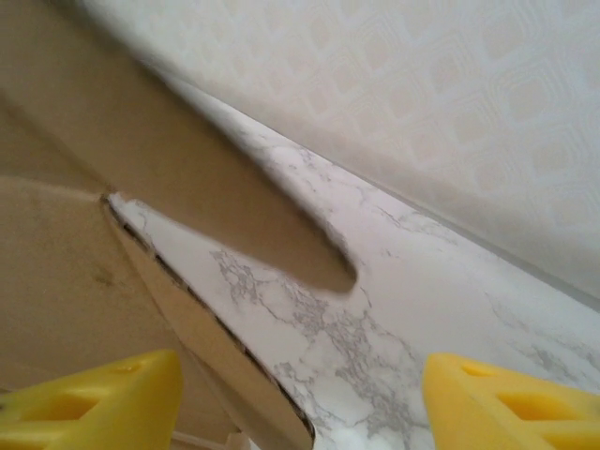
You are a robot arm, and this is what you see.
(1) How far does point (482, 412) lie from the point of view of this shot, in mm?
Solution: about 63 mm
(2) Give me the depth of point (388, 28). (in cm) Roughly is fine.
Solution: about 30 cm
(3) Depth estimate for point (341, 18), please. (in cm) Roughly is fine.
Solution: about 32 cm
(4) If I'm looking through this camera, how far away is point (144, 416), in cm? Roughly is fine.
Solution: about 7 cm
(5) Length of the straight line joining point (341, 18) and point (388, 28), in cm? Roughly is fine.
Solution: about 5 cm
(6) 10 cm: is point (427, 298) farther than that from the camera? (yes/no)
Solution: yes
